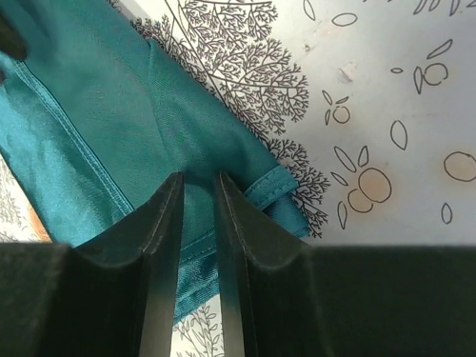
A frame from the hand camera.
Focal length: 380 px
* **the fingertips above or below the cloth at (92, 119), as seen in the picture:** Below.
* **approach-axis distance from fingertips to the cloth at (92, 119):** 4.9 centimeters.
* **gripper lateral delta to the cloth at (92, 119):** Left 5.6 centimeters.
